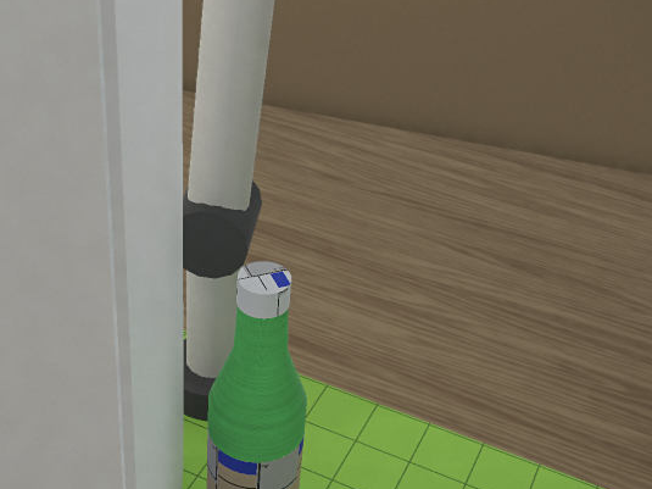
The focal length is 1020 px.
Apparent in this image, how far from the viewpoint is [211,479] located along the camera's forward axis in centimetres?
63.8

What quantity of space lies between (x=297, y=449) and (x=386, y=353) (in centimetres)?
161.9

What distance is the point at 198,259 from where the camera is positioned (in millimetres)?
701

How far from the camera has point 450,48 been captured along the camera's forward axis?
2871 millimetres

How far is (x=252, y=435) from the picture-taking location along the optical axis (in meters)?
0.593

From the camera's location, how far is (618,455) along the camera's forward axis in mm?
2038

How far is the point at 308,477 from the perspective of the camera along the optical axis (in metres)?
0.750

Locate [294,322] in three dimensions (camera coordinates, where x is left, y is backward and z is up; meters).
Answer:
(0.072, -2.288, -0.175)

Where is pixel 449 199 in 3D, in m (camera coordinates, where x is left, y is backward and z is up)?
(-0.332, -2.757, 0.122)

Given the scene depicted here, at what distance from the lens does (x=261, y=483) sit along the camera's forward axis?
2.026 ft

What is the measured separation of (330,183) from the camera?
9.108ft

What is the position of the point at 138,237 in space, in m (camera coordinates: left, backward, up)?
(0.060, -0.326, 0.002)

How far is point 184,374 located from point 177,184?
0.866 feet

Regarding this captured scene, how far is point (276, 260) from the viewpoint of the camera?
97.34 inches
